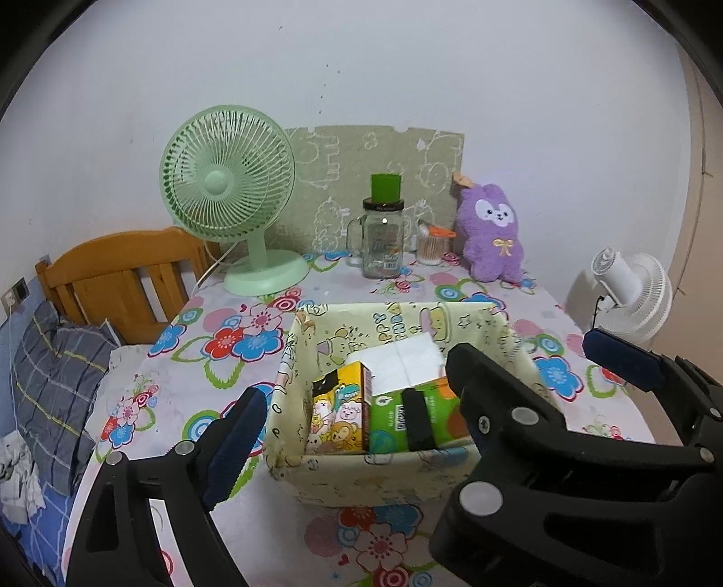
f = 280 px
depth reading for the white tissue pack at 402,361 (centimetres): 23.8
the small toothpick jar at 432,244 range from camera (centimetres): 53.3
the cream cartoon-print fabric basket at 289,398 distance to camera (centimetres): 18.2
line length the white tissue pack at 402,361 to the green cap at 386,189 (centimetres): 31.1
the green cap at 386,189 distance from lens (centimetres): 42.5
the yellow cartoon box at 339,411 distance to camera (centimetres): 19.3
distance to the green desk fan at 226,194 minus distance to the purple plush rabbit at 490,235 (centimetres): -15.9
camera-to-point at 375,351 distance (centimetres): 25.8
